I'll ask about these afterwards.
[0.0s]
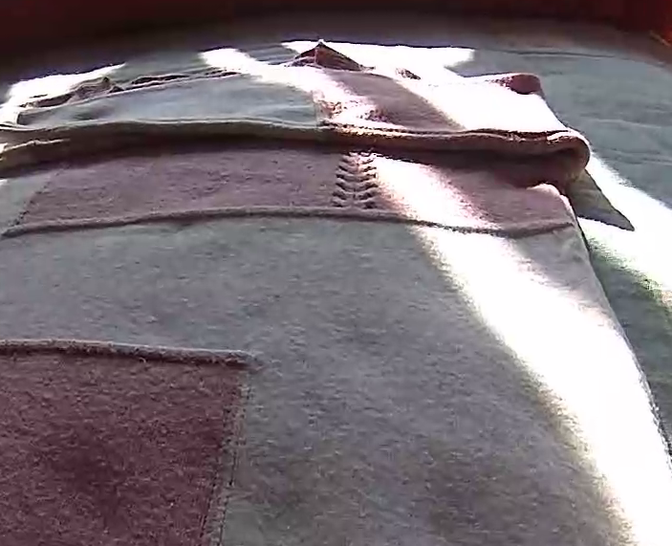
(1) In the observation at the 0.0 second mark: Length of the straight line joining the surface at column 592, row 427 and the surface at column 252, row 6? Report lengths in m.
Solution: ~0.702 m
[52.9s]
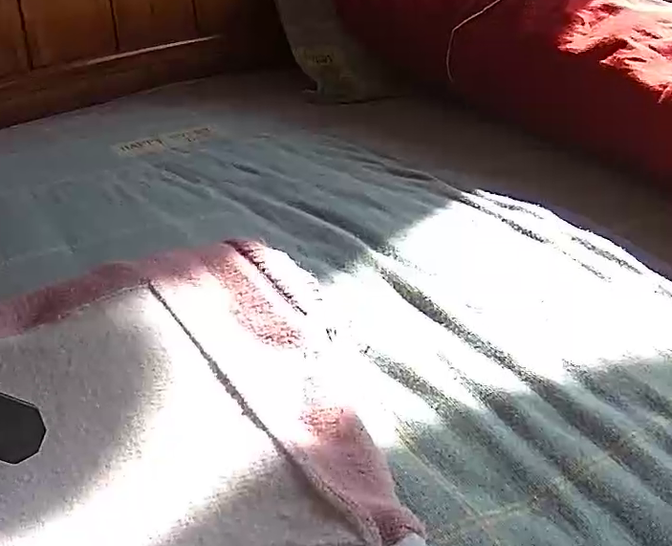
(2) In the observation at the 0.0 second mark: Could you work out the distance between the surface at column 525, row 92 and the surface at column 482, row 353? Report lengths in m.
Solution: That's roughly 0.308 m.
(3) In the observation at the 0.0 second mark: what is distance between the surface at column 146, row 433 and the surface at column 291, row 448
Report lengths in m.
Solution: Roughly 0.047 m in a straight line.
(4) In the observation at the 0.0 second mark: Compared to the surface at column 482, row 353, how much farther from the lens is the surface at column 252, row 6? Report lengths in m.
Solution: 0.545 m, approximately.
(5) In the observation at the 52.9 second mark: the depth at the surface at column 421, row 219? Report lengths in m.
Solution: That's 0.519 m.
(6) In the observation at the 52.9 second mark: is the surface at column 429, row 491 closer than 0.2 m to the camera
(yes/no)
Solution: No.
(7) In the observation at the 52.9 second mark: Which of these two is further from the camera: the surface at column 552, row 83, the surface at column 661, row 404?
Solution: The surface at column 552, row 83 is further.
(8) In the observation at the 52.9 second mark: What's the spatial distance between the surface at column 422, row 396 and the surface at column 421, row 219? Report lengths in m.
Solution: It's about 0.213 m.
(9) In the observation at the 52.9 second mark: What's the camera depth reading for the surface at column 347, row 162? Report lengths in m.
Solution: Maybe 0.647 m.
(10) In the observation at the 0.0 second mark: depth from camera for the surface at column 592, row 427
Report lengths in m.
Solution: Around 0.225 m.
